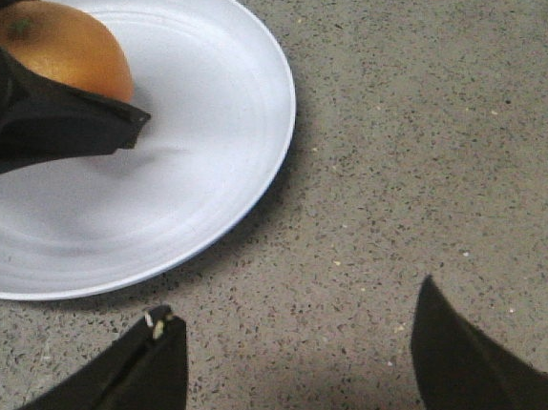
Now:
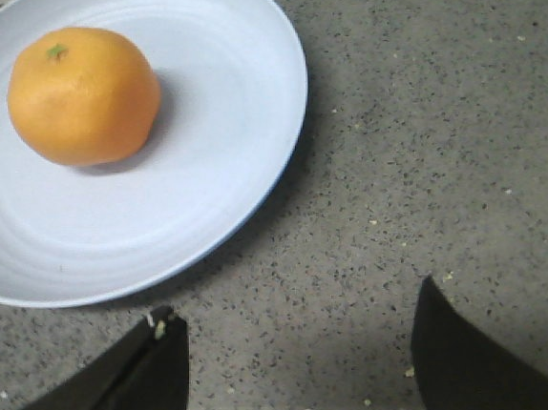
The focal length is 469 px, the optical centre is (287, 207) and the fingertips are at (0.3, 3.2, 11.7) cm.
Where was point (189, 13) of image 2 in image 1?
[186, 30]
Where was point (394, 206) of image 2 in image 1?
[359, 250]
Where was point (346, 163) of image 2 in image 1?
[318, 201]
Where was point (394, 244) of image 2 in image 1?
[353, 288]
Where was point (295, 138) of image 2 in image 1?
[277, 167]
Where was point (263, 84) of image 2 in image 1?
[251, 110]
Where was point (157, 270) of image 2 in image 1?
[113, 277]
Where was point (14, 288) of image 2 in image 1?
out of view
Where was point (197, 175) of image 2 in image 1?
[169, 187]
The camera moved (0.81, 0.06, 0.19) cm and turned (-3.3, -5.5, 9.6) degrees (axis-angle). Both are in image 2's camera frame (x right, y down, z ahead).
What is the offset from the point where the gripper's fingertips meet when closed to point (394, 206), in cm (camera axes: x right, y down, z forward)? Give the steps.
Same point in image 1: (359, 250)
Lens distortion: small
With the camera's turn undone = (359, 250) rotated by (3.3, 5.5, -9.6) degrees = (409, 207)
Disparity in x = 409 − 394 = 15 px
Pixels from centre = 409 − 287 = 122 px
Depth = (focal length × move right − pixels from centre × move ahead) ÷ disparity = (469 × 0.81 − 122 × 0.19) ÷ 15 = (379.89 − 23.18) ÷ 15 = 356.71 ÷ 15 = 23.8 cm
Right of the camera = (x − centre x) × depth ÷ focal length = (394 − 287) × 23.8 ÷ 469 = 5.4 cm
Down from the camera = (y − centre y) × depth ÷ focal length = (206 − 207) × 23.8 ÷ 469 = -0.1 cm
From the fingertips = (right, down, depth) − fingertips = (5.4, -0.1, 23.8) − (0.3, 3.2, 11.7) = (5.1, -3.3, 12.1) cm
Between the fingers? no
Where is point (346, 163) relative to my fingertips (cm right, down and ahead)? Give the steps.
Same point in image 1: (318, 201)
Lens distortion: small
With the camera's turn undone = (318, 201) rotated by (3.3, 5.5, -9.6) degrees = (360, 165)
Disparity in x = 360 − 346 = 14 px
Pixels from centre = 360 − 287 = 73 px
Depth = (focal length × move right − pixels from centre × move ahead) ÷ disparity = (469 × 0.81 − 73 × 0.19) ÷ 14 = (379.89 − 13.87) ÷ 14 = 366.02 ÷ 14 = 26.1 cm
Right of the camera = (x − centre x) × depth ÷ focal length = (346 − 287) × 26.1 ÷ 469 = 3.3 cm
Down from the camera = (y − centre y) × depth ÷ focal length = (163 − 207) × 26.1 ÷ 469 = -2.4 cm
From the fingertips = (right, down, depth) − fingertips = (3.3, -2.4, 26.1) − (0.3, 3.2, 11.7) = (3.0, -5.6, 14.4) cm
Between the fingers? no
